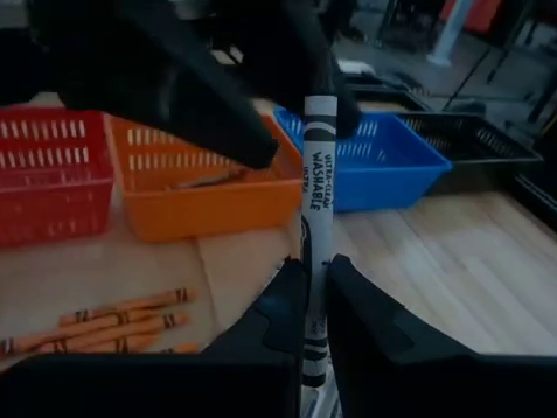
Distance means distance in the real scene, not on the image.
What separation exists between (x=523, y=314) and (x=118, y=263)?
326mm

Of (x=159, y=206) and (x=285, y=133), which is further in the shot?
(x=285, y=133)

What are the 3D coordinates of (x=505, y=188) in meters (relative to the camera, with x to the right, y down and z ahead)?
(0.276, -0.025, 0.461)

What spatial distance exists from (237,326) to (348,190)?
0.952 ft

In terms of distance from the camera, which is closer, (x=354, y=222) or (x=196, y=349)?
(x=196, y=349)

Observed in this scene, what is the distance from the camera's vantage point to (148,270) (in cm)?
27.1

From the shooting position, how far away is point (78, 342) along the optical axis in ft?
0.704

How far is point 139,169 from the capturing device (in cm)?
34.6

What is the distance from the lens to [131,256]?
0.277 metres

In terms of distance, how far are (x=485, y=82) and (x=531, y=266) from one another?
3913mm

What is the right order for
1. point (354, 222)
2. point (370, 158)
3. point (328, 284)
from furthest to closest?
point (370, 158)
point (354, 222)
point (328, 284)

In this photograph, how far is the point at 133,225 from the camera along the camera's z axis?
0.268m

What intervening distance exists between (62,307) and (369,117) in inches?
14.04

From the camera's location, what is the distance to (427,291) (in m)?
0.312

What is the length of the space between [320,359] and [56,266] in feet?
0.736

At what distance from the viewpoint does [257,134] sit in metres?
0.106

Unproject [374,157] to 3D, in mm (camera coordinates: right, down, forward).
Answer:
(114, -62, 452)

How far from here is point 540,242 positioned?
0.400 meters

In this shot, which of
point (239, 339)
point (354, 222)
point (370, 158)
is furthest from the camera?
point (370, 158)

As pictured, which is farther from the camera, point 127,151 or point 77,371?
point 127,151

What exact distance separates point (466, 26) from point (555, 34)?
3.193 ft

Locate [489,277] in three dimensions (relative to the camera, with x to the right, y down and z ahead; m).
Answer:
(0.191, 0.062, 0.341)

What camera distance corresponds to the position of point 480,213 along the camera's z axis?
1.380 feet
